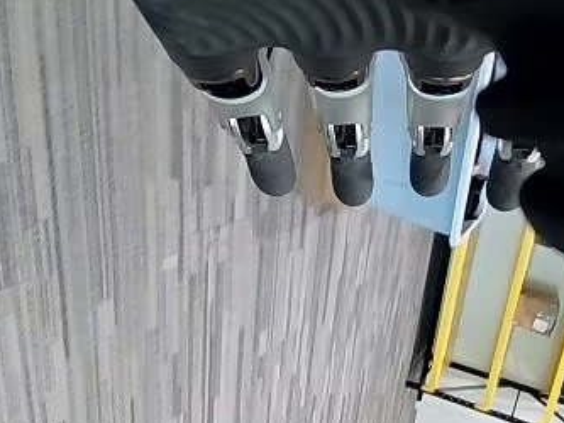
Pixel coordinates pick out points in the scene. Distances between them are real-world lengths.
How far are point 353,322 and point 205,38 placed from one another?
182.8 cm

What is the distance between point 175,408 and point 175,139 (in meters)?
0.513

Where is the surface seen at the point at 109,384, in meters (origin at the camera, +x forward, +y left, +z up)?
(0.894, 0.277, -0.284)

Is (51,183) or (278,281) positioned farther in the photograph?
(278,281)

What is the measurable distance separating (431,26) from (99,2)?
0.754 m

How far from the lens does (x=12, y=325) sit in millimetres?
733

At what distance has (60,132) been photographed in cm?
74.8

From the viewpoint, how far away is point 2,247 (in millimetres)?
706

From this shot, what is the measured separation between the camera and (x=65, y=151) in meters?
0.759

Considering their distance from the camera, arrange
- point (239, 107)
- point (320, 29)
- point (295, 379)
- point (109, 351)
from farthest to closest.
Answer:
1. point (295, 379)
2. point (109, 351)
3. point (239, 107)
4. point (320, 29)

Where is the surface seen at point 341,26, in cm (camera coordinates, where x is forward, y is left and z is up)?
(8.9, -1.0, 2.9)

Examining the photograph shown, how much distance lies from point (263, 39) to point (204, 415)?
1154 millimetres

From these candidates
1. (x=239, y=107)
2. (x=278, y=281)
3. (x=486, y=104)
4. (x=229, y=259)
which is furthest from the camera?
(x=278, y=281)

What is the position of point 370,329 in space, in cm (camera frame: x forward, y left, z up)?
(203.8, -34.2, -46.2)

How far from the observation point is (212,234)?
105.9 centimetres

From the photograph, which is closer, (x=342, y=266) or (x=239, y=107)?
(x=239, y=107)

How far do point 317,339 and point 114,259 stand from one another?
0.883 metres

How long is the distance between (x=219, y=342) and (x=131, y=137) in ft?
1.579

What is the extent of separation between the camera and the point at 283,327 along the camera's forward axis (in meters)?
1.391

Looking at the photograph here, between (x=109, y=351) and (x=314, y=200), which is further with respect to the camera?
(x=314, y=200)

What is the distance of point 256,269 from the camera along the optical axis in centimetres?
121.8

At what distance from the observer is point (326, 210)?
1479 mm

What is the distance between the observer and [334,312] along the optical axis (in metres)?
1.677
